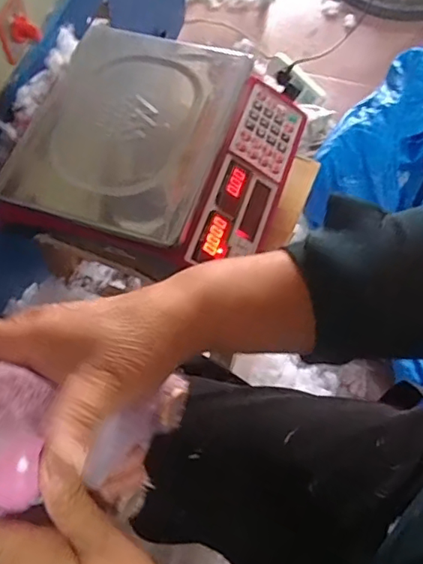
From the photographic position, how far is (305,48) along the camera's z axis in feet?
4.845

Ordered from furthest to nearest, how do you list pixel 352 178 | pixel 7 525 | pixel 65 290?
pixel 352 178
pixel 65 290
pixel 7 525

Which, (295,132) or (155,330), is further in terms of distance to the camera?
(295,132)

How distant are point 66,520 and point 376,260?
0.207 meters

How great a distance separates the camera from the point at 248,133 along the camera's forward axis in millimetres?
670

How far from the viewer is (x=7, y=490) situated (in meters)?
0.238

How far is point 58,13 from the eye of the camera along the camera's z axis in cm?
69.9

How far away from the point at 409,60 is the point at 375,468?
1023 millimetres

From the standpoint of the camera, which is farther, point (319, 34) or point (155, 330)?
point (319, 34)

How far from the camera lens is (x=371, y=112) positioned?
1133mm

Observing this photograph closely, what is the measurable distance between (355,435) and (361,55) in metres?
1.290

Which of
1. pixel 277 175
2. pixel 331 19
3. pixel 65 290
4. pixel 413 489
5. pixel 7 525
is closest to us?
pixel 7 525

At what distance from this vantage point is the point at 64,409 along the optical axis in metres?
0.214

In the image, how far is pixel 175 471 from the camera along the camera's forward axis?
446 millimetres

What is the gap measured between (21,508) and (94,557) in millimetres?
45

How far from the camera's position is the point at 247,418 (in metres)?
0.456

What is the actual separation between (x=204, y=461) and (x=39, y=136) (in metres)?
0.443

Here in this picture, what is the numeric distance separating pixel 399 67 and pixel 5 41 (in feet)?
2.848

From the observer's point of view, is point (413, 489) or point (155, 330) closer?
point (155, 330)

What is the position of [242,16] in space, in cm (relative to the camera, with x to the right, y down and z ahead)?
(8.1, -73.9, 151.7)

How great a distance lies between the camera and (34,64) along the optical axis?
66.1 cm

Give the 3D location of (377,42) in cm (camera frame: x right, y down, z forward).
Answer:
(44.7, -65.2, 152.1)

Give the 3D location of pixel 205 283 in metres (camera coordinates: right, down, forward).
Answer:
(-0.004, 0.001, 0.284)
